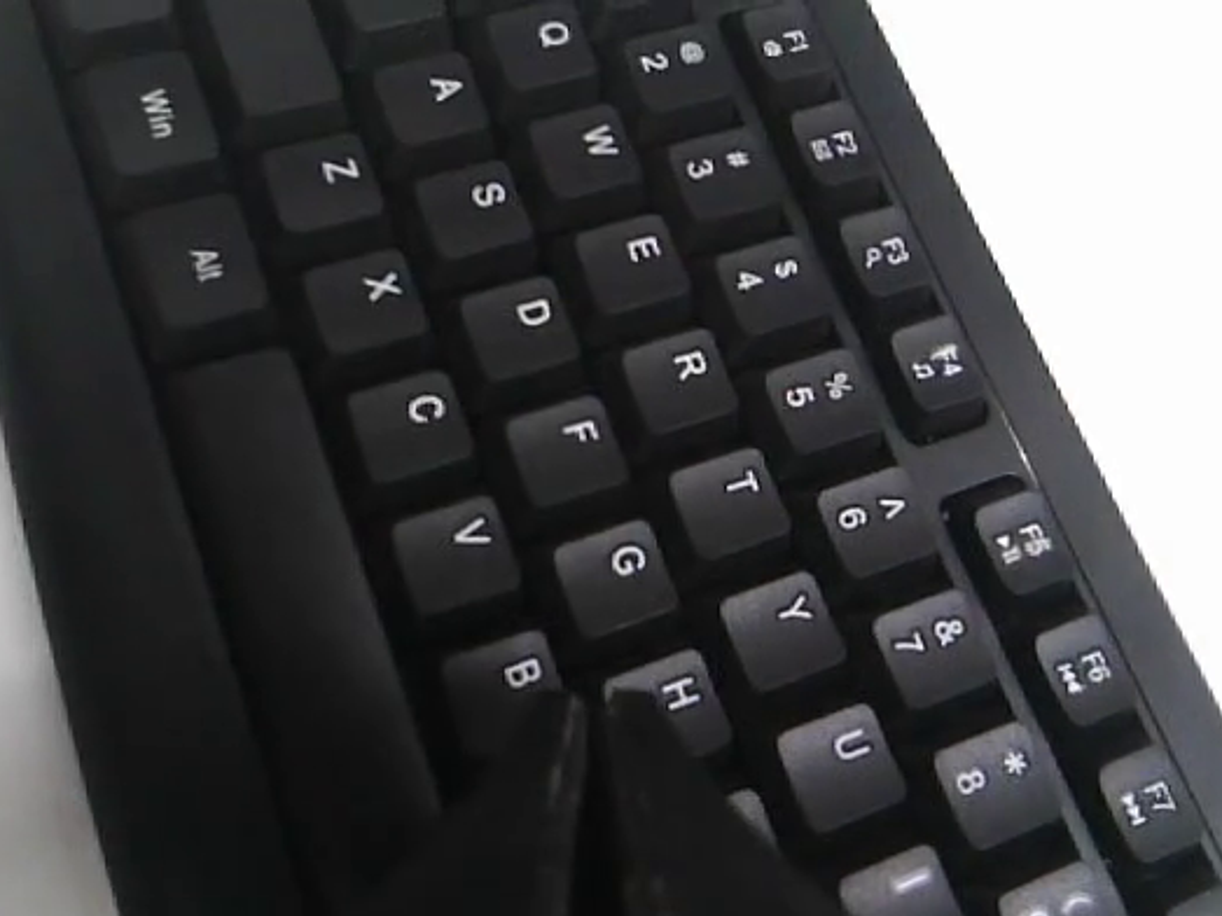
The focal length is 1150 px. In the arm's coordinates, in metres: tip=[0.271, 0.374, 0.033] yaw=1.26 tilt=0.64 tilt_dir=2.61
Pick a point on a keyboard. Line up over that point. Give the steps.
Keyboard: pixel (529, 307)
Spot straight below the gripper: (553, 835)
Offset right in the image ≈ -0.005 m
Offset up in the image ≈ 0.070 m
Image right, in the arm's axes = (cos(yaw), sin(yaw)) = (cos(1.26), sin(1.26)) = (0.306, 0.952)
Image up, in the arm's axes = (-sin(yaw), cos(yaw)) = (-0.952, 0.306)
Move = offset right × image right + offset up × image up = -0.005 × (0.306, 0.952) + 0.070 × (-0.952, 0.306) = (-0.068, 0.017) m
Goal = tip + move = (0.271, 0.374) + (-0.068, 0.017) = (0.203, 0.391) m
Length of the move = √((-0.068)² + 0.017²) = 0.070 m
Lined up to begin with (within 0.02 m)? 0.070 ≥ 0.02, so no
